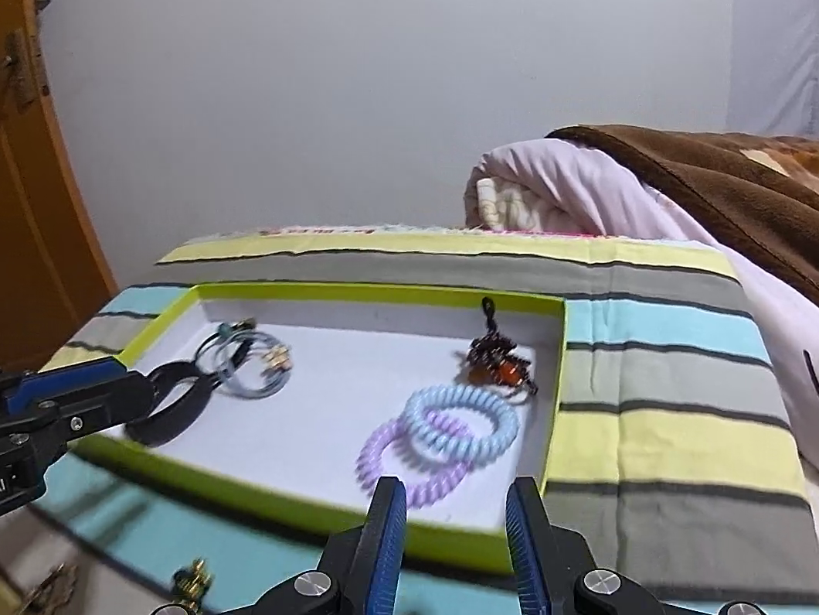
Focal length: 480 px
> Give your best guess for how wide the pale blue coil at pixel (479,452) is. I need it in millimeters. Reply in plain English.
roughly 54 millimeters
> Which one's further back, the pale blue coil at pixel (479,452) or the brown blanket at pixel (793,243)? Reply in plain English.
The brown blanket is further.
